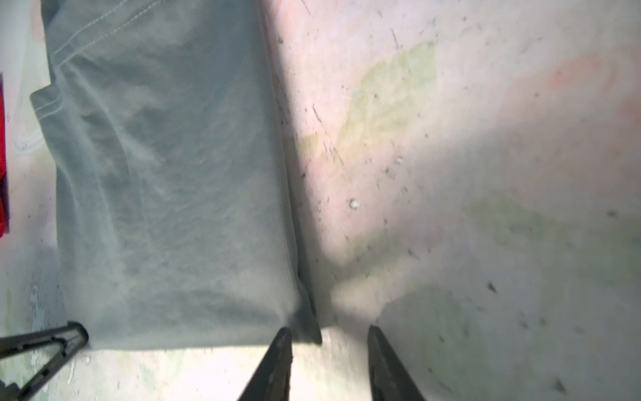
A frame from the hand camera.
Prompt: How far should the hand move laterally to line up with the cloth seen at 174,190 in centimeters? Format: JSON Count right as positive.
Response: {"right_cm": -8.4}

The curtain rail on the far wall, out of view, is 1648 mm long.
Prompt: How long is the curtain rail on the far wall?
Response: The curtain rail is 1648 mm long.

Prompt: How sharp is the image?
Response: Soft and slightly blurry

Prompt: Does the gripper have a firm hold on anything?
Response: No, its dark fingers are open and don't appear to be gripping anything.

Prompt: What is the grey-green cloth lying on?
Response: A pale surface with a faint coloured pattern

